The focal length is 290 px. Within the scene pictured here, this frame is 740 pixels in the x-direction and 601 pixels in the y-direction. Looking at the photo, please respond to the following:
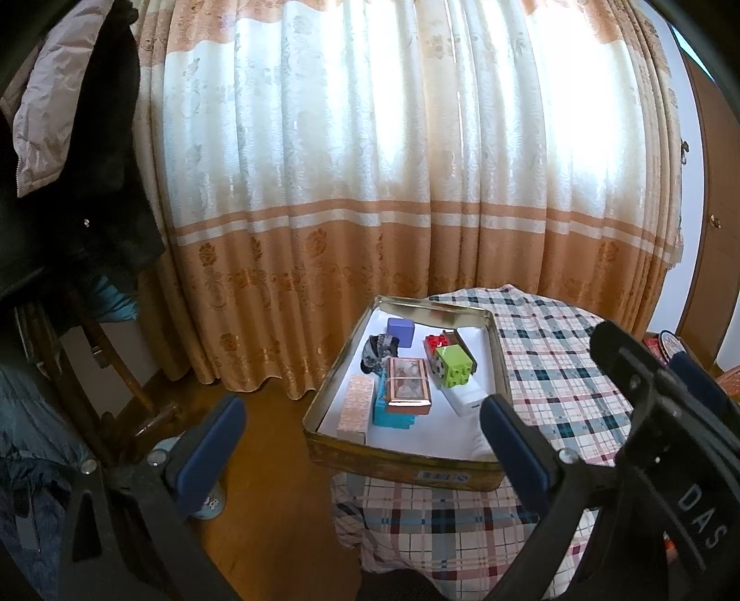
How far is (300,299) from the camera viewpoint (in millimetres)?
859

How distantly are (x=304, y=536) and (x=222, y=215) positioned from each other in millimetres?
1032

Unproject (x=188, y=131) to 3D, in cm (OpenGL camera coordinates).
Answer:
(-55.9, 59.7, -63.9)

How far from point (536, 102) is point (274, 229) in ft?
2.68

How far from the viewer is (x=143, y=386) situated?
105.4 centimetres

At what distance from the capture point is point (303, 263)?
785 millimetres

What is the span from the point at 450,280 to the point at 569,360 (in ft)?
1.42

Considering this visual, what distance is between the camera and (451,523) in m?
0.19

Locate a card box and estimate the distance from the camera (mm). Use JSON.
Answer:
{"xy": [408, 384], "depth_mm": 275}

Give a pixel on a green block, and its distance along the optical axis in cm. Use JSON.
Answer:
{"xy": [455, 366], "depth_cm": 29.5}

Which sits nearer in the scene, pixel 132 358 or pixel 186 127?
pixel 186 127

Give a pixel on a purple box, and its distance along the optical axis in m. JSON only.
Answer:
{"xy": [401, 330], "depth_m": 0.396}

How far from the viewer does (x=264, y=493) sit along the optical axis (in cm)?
75.9

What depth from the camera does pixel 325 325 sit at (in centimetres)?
91.3

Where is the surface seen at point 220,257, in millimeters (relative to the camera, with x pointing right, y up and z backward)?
(-475, 197, -854)

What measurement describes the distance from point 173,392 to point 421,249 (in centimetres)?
125.8

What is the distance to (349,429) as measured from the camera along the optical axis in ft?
0.77

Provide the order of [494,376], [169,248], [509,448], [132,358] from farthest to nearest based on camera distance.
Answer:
[132,358] > [169,248] > [494,376] > [509,448]

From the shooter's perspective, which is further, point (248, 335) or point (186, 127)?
point (248, 335)

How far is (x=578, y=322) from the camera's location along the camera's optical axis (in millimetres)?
445

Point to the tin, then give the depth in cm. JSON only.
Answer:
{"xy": [401, 465], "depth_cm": 21.3}
